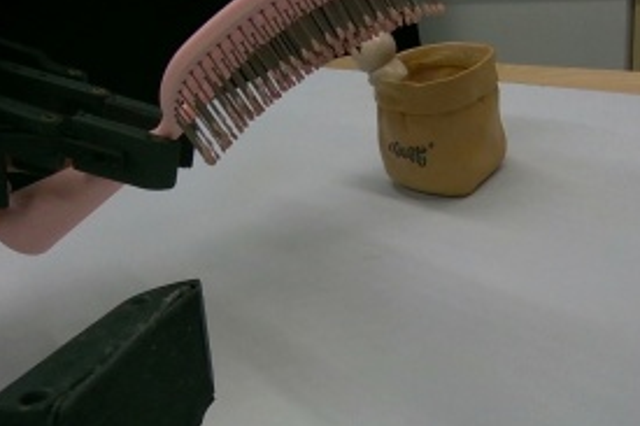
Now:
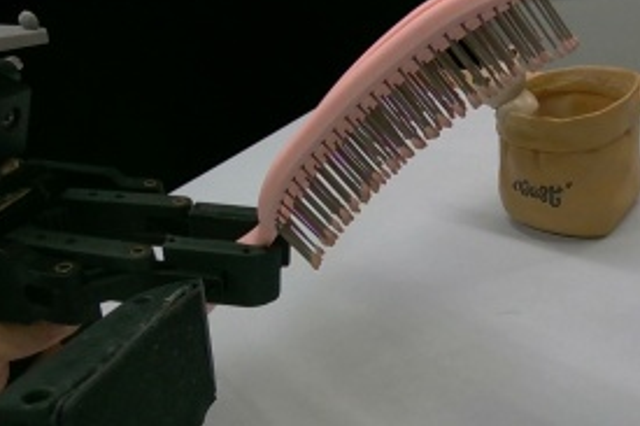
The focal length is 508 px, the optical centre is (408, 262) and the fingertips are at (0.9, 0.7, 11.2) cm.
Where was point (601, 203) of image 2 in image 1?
[460, 163]
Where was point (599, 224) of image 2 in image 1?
[460, 184]
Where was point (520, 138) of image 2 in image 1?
[389, 101]
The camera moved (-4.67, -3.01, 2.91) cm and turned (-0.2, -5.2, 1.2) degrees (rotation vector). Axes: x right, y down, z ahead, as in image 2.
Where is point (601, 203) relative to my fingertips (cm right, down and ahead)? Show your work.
In image 1: (460, 163)
Lens distortion: small
Corrected for the turn = (460, 163) rotated by (0.2, 5.2, -1.2) degrees = (505, 158)
Shift in x = 505 - 601 = -96 px
Pixels from centre = 505 - 408 = 97 px
Depth = (focal length * move right - pixels from centre * move ahead) / shift = (508 * (-4.67) - 97 * 2.91) / (-96) = (-2372.36 - 282.27) / (-96) = -2654.63 / (-96) = 27.7 cm
Right of the camera = (x - centre x) * depth / focal length = (601 - 408) * 27.7 / 508 = 10.5 cm
Down from the camera = (y - centre y) * depth / focal length = (203 - 262) * 27.7 / 508 = -3.2 cm
From the fingertips = (right, down, depth) - fingertips = (10.5, -3.2, 27.7) - (0.9, 0.7, 11.2) = (9.6, -3.9, 16.5) cm
Between the fingers? no
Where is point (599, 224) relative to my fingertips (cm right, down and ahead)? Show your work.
In image 1: (460, 184)
Lens distortion: small
Corrected for the turn = (460, 184) rotated by (0.2, 5.2, -1.2) degrees = (505, 180)
Shift in x = 505 - 599 = -94 px
Pixels from centre = 505 - 408 = 97 px
Depth = (focal length * move right - pixels from centre * move ahead) / shift = (508 * (-4.67) - 97 * 2.91) / (-94) = (-2372.36 - 282.27) / (-94) = -2654.63 / (-94) = 28.2 cm
Right of the camera = (x - centre x) * depth / focal length = (599 - 408) * 28.2 / 508 = 10.6 cm
Down from the camera = (y - centre y) * depth / focal length = (224 - 262) * 28.2 / 508 = -2.1 cm
From the fingertips = (right, down, depth) - fingertips = (10.6, -2.1, 28.2) - (0.9, 0.7, 11.2) = (9.7, -2.8, 17.0) cm
Between the fingers? no
